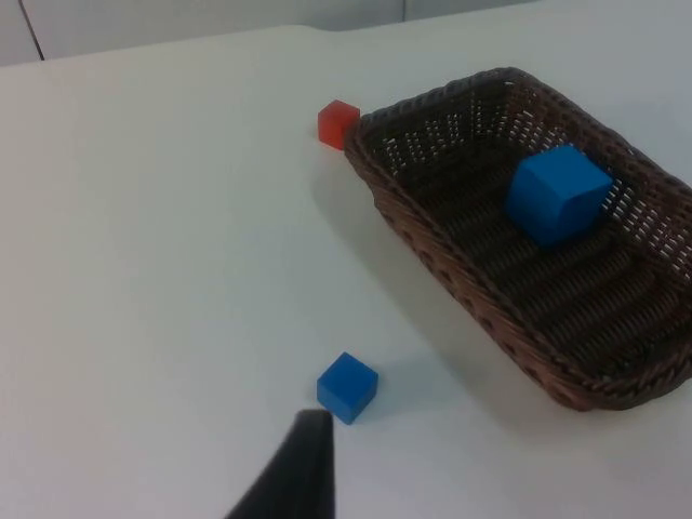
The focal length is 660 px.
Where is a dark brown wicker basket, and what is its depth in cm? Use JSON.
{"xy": [433, 258], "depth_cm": 46.1}
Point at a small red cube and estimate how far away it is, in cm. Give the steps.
Location: (337, 121)
Edges: (324, 144), (344, 102)
Apparent span = √((344 - 324)² + (144 - 102)²) = 47 px
Physical span ≈ 4.1 cm
Depth = focal length × physical span / apparent span = 660 × 4.1 / 47 = 57.6 cm
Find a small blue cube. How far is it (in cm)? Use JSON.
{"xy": [346, 385], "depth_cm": 42.0}
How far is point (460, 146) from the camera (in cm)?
57.5
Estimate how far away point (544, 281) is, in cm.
49.4
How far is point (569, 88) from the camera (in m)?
0.67
